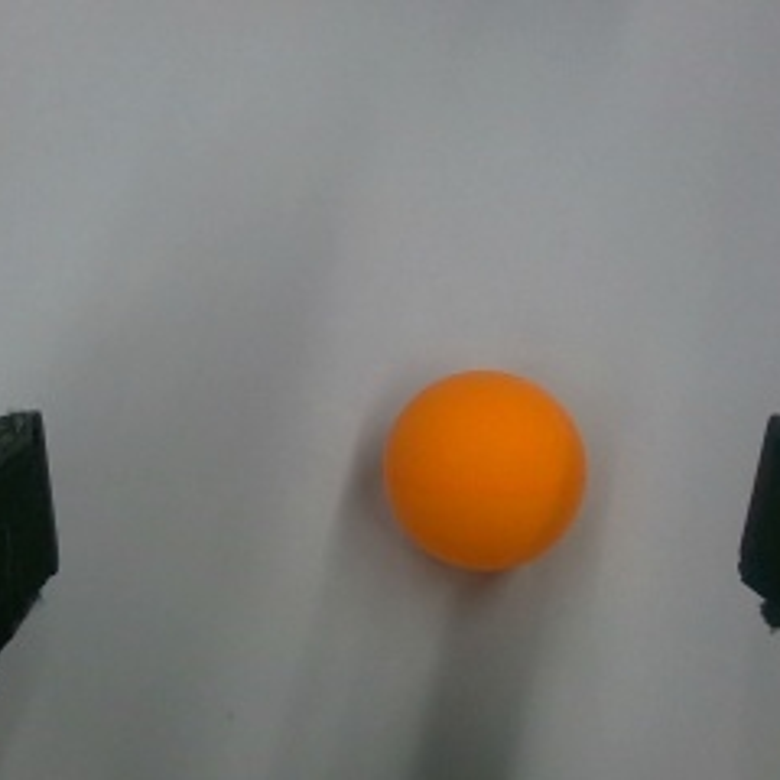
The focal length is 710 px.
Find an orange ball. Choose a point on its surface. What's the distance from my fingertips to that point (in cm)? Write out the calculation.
Where the fingertips would meet: at (395, 437), depth ≈ 11.4 cm
Orange ball: at (485, 463), depth ≈ 13.3 cm
Ahead = object depth - fingertip depth = 13.3 - 11.4 = 1.9 cm
Right of the fingertips ≈ 1.9 cm
Down from the fingertips ≈ 0.6 cm
Total distance = sqrt(ahead^2 + right^2 + down^2) = sqrt(1.9^2 + 1.9^2 + 0.6^2) = 2.8 cm
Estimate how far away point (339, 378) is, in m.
0.181
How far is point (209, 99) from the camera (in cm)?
21.6
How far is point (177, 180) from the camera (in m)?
0.207
